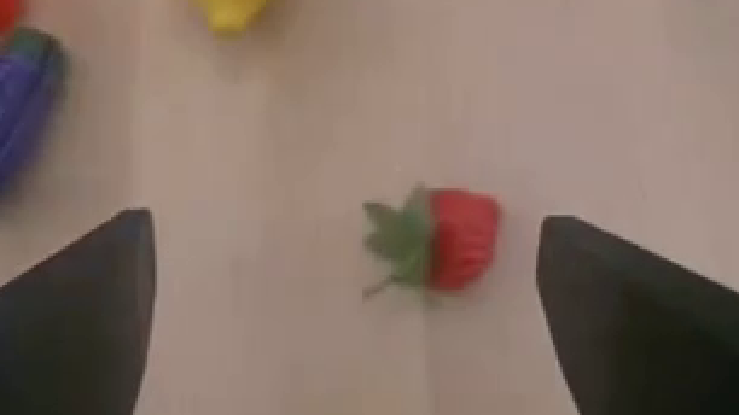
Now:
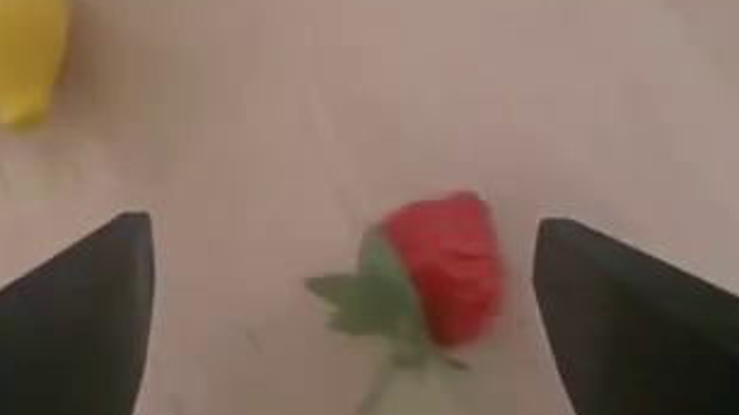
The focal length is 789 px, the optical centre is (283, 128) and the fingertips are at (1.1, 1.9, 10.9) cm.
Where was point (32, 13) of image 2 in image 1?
out of view
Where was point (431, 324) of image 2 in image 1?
[431, 270]
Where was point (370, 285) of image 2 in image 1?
[404, 224]
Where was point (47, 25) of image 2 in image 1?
out of view
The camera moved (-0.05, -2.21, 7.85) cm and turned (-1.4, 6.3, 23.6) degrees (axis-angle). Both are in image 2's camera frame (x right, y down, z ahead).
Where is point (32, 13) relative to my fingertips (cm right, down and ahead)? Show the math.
Same point in image 1: out of view, so can't triangulate
Depth by eye ≈ 18.4 cm
Right of the camera = (x − centre x) × depth / focal length = (32 − 283) × 18.4 / 789 = -5.9 cm
Down from the camera = (y − centre y) × depth / focal length = (13 − 128) × 18.4 / 789 = -2.7 cm
Offset = (right, down, depth) − fingertips = (-5.9, -2.7, 18.4) − (1.1, 1.9, 10.9) = (-7.0, -4.6, 7.5) cm
Is that point where the fingertips would close? no
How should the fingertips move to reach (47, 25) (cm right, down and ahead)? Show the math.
Same point in image 1: out of view, so can't triangulate
Depth by eye ≈ 18.8 cm
Right of the camera = (x − centre x) × depth / focal length = (47 − 283) × 18.8 / 789 = -5.6 cm
Down from the camera = (y − centre y) × depth / focal length = (25 − 128) × 18.8 / 789 = -2.5 cm
Offset = (right, down, depth) − fingertips = (-5.6, -2.5, 18.8) − (1.1, 1.9, 10.9) = (-6.7, -4.4, 7.9) cm
Is that point where the fingertips would close? no
